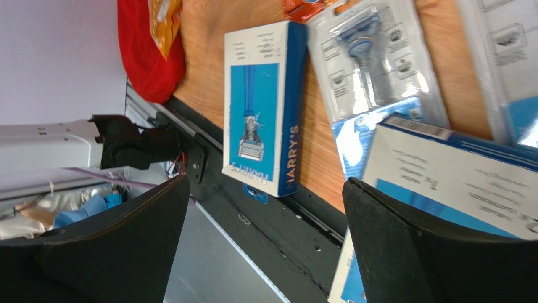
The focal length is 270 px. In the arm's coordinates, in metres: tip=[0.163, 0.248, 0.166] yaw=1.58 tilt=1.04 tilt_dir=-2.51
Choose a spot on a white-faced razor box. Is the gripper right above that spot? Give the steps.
White-faced razor box: pixel (454, 170)
Spot straight below the gripper: (379, 156)
Gap right in the image: about 0.070 m
Gap up in the image: about 0.001 m
Image right, in the arm's axes = (cos(yaw), sin(yaw)) = (cos(1.58), sin(1.58)) = (-0.009, 1.000)
Image up, in the arm's axes = (-sin(yaw), cos(yaw)) = (-1.000, -0.009)
Move = gap right * image right + gap up * image up = 0.070 * (-0.009, 1.000) + 0.001 * (-1.000, -0.009) = (-0.002, 0.070) m
Target = tip + move = (0.163, 0.248) + (-0.002, 0.070) = (0.161, 0.318) m
Length of the move = sqrt((-0.002)^2 + 0.070^2) = 0.070 m
Lined up (within 0.02 m)? 0.070 >= 0.02, so no
